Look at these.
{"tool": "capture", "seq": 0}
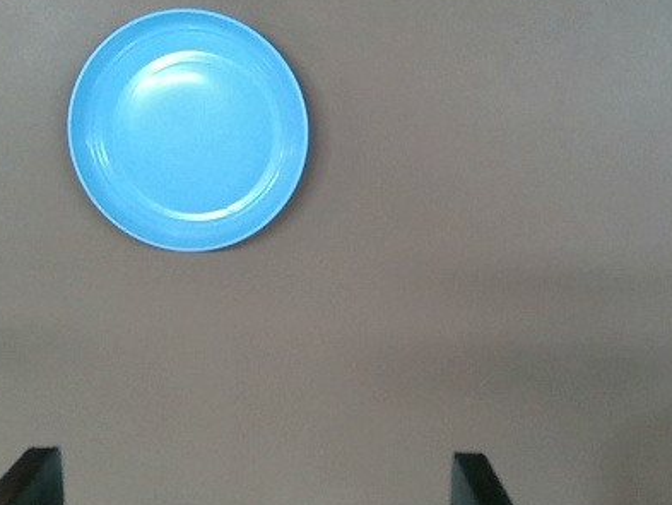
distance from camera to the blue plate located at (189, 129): 553mm.
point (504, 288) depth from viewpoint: 596mm.
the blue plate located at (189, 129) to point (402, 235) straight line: 206mm.
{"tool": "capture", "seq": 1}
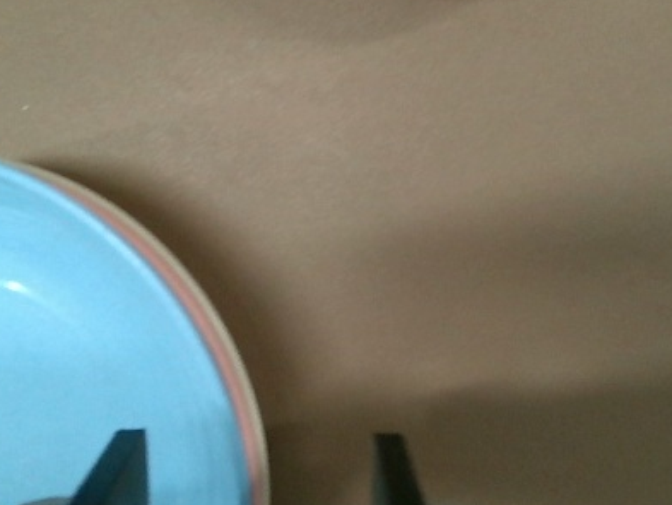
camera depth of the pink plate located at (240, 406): 184mm.
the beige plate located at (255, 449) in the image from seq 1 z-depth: 187mm.
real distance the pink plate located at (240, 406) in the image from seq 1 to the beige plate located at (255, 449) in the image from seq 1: 13mm.
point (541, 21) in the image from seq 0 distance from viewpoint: 551mm.
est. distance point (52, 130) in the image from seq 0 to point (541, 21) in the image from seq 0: 425mm.
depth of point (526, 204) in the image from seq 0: 582mm.
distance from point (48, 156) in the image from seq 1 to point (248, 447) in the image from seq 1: 119mm.
